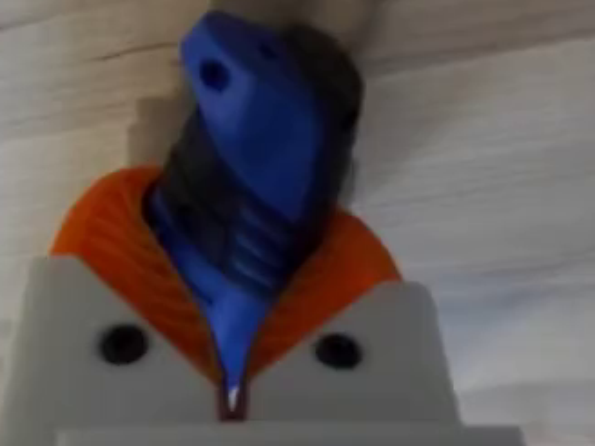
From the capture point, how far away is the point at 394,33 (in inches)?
7.05

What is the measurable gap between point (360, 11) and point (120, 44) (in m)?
0.07

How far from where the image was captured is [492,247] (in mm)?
227

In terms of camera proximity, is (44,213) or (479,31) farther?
(44,213)

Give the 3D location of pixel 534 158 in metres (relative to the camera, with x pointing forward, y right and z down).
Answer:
(0.205, 0.069, -0.019)

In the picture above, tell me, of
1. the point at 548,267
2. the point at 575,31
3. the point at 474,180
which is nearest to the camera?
the point at 575,31

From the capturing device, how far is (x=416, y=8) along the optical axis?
0.573 feet

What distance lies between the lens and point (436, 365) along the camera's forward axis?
0.14 m

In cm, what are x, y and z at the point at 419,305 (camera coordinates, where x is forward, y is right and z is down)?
(15.5, 2.7, 1.8)

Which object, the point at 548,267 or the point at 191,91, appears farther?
the point at 548,267

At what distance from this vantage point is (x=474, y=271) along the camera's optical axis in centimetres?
23.4

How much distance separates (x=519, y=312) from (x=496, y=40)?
4.14 inches

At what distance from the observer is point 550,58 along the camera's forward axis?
0.604 feet

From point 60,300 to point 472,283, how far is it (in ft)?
0.47

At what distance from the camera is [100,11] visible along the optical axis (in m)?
0.17

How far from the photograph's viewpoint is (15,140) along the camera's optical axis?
201 mm

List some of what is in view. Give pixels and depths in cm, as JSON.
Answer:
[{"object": "screwdriver", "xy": [251, 156], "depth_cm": 17.5}]

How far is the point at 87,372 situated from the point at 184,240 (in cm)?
5.2
